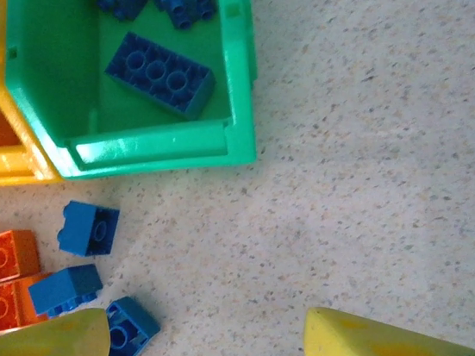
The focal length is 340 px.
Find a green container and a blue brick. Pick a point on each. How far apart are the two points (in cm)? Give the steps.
Green container: pixel (104, 121), depth ≈ 23.8 cm
Blue brick: pixel (161, 75), depth ≈ 21.8 cm
Gap across the image ≈ 4.9 cm
Depth gap = 23.8 - 21.8 = 2.0 cm
Distance = √(gap across the image² + depth gap²) = √(4.9² + 2.0²) = 5.3 cm
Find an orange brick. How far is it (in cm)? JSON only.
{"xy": [6, 256], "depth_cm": 22.7}
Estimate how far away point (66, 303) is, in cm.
20.7
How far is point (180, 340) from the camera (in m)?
0.21
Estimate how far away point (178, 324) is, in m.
0.22
